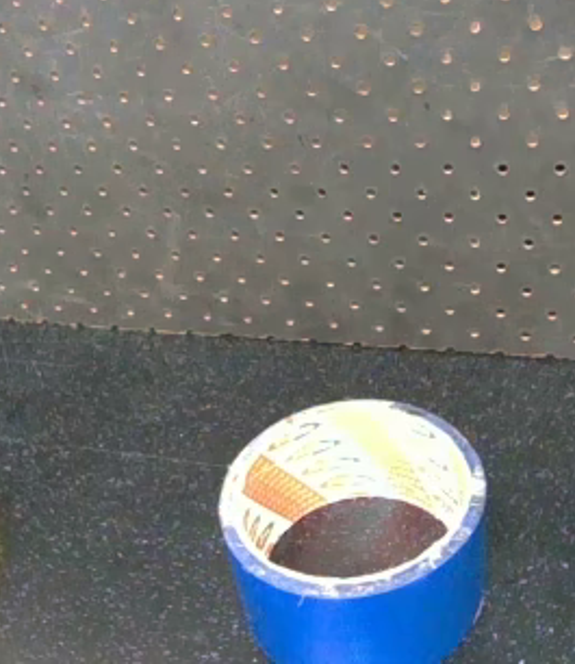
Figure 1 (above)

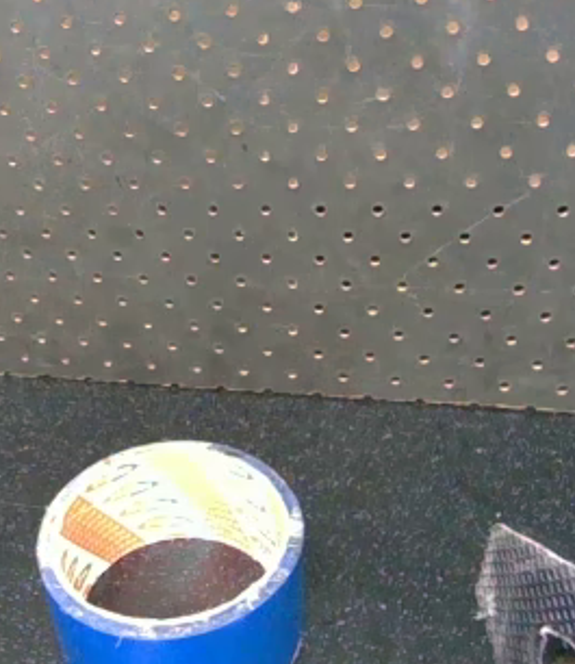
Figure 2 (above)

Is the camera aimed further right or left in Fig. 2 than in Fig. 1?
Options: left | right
right
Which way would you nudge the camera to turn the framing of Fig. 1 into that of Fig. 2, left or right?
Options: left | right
right
